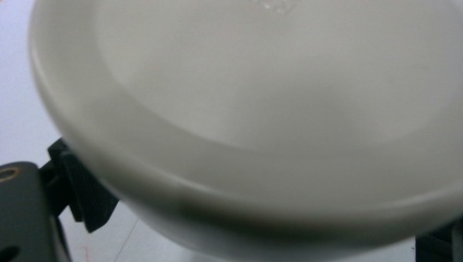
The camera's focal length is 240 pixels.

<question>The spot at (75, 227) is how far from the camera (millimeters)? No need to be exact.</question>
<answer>176 millimetres.</answer>
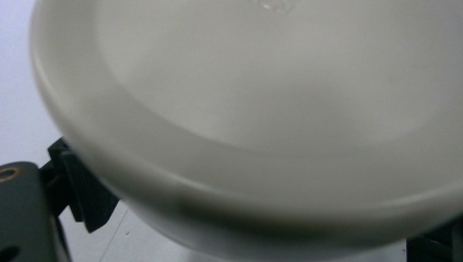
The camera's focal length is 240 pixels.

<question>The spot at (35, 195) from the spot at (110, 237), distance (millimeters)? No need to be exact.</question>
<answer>122 millimetres.</answer>
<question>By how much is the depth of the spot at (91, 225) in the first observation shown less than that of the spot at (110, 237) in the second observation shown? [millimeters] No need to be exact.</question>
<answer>91 millimetres.</answer>
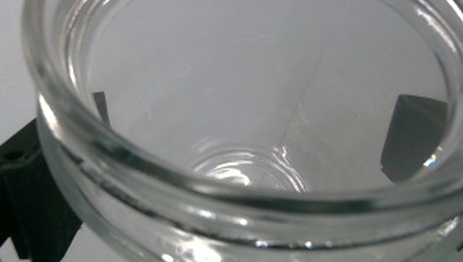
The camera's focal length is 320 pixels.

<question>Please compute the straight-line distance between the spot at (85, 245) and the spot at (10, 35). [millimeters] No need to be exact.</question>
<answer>201 millimetres.</answer>
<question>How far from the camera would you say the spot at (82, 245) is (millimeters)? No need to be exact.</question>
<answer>180 millimetres.</answer>
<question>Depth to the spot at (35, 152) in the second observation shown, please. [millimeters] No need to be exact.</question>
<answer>194 millimetres.</answer>
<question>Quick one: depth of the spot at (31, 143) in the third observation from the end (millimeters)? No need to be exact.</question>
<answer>207 millimetres.</answer>
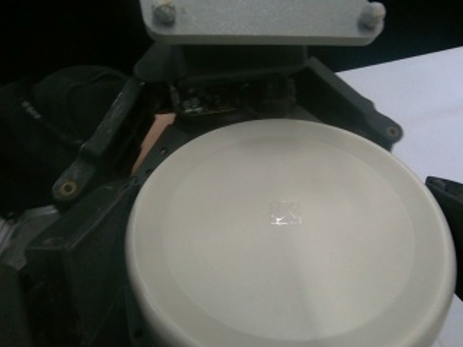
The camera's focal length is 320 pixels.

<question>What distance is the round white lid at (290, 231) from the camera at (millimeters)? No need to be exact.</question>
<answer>73 millimetres.</answer>
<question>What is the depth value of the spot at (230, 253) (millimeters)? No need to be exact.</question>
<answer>70 millimetres.</answer>
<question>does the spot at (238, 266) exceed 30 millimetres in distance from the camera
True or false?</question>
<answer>True.</answer>
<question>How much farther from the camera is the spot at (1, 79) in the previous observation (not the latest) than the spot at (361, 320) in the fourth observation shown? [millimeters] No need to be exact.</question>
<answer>182 millimetres.</answer>
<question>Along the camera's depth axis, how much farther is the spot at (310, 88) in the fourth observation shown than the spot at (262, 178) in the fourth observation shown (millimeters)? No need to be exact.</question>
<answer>41 millimetres.</answer>
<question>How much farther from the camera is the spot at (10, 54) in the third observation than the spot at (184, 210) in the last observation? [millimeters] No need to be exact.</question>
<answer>177 millimetres.</answer>
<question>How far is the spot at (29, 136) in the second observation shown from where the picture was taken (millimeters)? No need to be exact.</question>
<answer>200 millimetres.</answer>
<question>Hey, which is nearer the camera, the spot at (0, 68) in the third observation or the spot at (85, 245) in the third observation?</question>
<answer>The spot at (85, 245) in the third observation.</answer>
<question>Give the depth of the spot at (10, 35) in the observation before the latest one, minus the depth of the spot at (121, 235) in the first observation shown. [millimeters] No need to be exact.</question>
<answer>95 millimetres.</answer>
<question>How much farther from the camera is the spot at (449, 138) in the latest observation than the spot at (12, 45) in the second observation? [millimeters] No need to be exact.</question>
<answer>81 millimetres.</answer>
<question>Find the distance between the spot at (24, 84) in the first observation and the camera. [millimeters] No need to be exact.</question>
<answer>238 millimetres.</answer>
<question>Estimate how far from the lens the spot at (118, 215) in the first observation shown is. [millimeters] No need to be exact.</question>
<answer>180 millimetres.</answer>
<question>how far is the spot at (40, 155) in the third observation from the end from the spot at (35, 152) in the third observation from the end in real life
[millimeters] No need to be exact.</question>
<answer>5 millimetres.</answer>
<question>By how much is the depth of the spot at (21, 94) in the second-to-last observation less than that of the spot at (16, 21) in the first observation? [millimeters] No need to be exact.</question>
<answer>51 millimetres.</answer>
